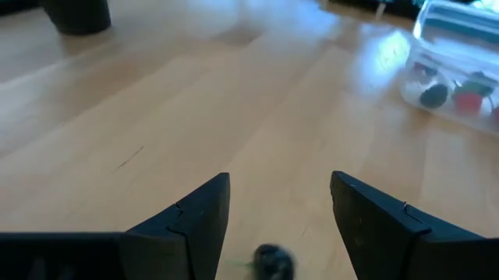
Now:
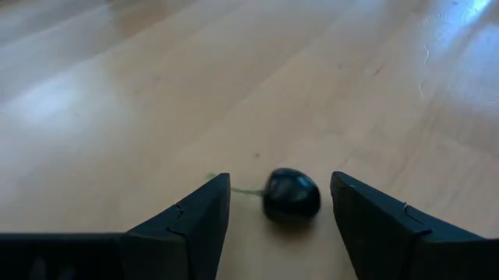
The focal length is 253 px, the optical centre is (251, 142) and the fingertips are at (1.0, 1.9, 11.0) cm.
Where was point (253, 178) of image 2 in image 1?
[241, 250]
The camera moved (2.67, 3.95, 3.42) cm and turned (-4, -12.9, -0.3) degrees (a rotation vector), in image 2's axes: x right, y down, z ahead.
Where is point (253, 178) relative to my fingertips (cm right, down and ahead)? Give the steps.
In image 1: (241, 250)
Lens distortion: small
With the camera's turn undone = (241, 250) rotated by (4, 12.9, 0.3) degrees = (298, 231)
Shift in y = 231 - 178 = 53 px
Pixels from centre = 231 - 142 = 89 px
Depth = (focal length · move down - pixels from centre · move ahead) / shift = (253 · 3.95 - 89 · 3.42) / 53 = (999.35 - 304.38) / 53 = 694.97 / 53 = 13.1 cm
Right of the camera = (x - centre x) · depth / focal length = (253 - 251) · 13.1 / 253 = 0.1 cm
Down from the camera = (y - centre y) · depth / focal length = (178 - 142) · 13.1 / 253 = 1.9 cm
From the fingertips = (right, down, depth) - fingertips = (0.1, 1.9, 13.1) - (1.0, 1.9, 11.0) = (-0.9, 0.0, 2.1) cm
Would the fingertips close on that exact spot? no
